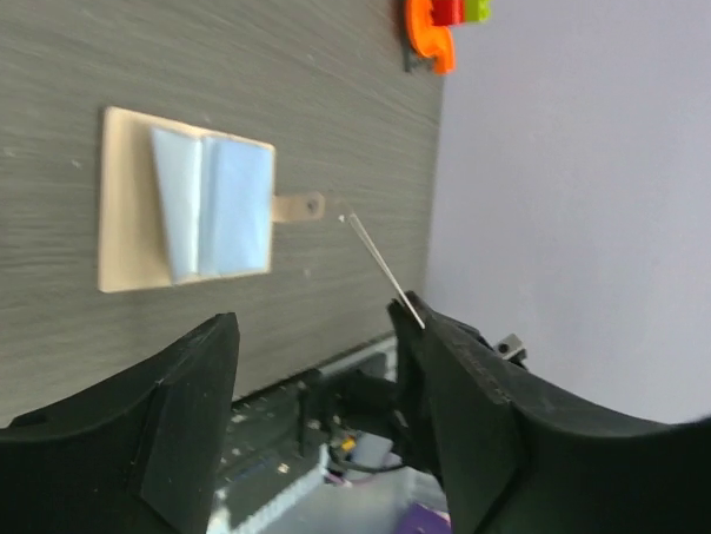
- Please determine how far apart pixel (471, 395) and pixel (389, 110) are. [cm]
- Approximately 55.2 centimeters.
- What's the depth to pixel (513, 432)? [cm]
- Approximately 7.6 centimeters.
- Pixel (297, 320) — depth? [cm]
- Approximately 47.9 centimeters.
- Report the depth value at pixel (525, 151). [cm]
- Approximately 75.7 centimeters.
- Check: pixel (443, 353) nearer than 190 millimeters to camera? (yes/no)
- Yes.
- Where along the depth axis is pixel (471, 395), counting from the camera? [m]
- Approximately 0.099 meters.
